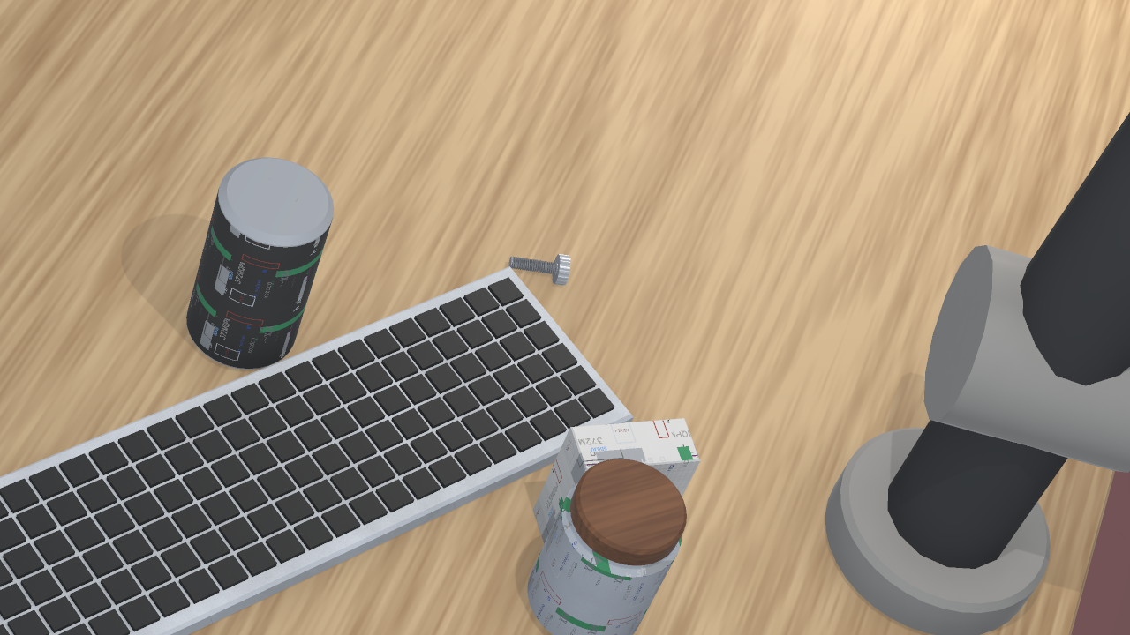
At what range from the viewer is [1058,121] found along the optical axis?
1.894 m

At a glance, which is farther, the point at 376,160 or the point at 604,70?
the point at 604,70

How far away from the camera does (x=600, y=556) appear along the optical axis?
1.432 m

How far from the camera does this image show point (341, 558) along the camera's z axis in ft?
4.861

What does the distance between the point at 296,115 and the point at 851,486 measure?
43.1 centimetres

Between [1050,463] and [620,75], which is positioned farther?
[620,75]

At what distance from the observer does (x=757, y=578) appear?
61.45 inches

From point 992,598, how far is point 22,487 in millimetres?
565

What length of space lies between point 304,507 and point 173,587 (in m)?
0.095

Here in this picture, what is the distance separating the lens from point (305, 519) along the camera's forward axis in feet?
4.867

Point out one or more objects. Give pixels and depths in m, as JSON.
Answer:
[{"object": "can", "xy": [259, 262], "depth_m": 1.477}, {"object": "bolt", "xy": [546, 267], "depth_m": 1.655}]

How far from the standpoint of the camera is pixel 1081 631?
277.7cm

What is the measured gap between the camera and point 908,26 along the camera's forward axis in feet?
6.287

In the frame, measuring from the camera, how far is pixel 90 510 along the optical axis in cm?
144.7

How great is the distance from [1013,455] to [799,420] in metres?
0.200

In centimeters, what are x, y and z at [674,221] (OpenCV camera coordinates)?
(7.2, -6.3, 172.8)

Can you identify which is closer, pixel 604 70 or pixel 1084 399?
pixel 1084 399

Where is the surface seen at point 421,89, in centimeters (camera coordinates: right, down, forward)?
(-9.5, -15.1, 174.2)
